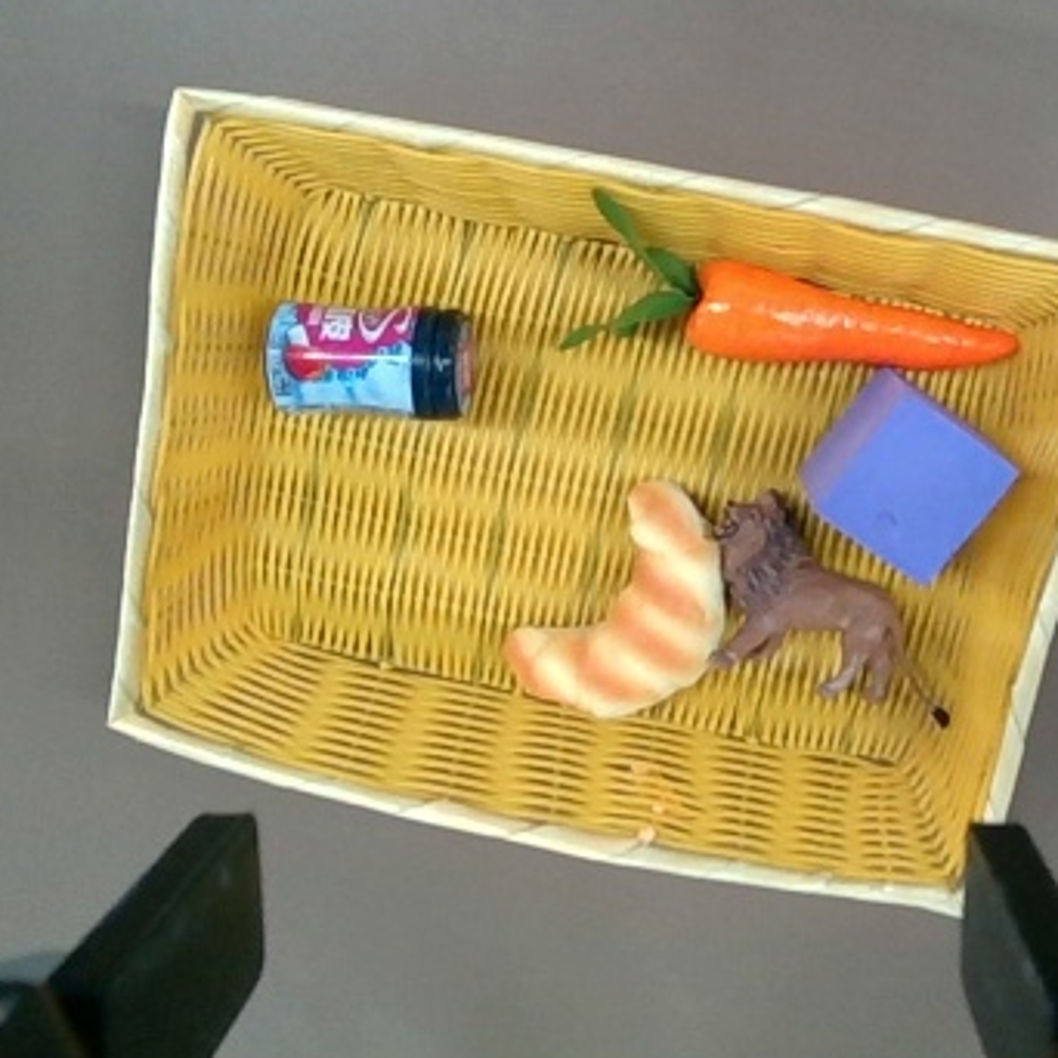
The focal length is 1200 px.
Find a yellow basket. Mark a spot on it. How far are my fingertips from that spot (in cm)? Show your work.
Where the fingertips would meet: at (625, 849), depth ≈ 16.4 cm
Yellow basket: at (174, 443), depth ≈ 50.2 cm
Ahead = object depth − fingertip depth = 50.2 − 16.4 = 33.8 cm
Right of the fingertips ≈ -21.2 cm
Down from the fingertips ≈ -4.7 cm
Straight-line distance = √(ahead² + right² + down²) = √(33.8² + (-21.2)² + (-4.7)²) = 40.2 cm
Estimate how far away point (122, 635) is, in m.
0.512
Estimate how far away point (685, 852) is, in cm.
51.9
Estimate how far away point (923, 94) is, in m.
0.512
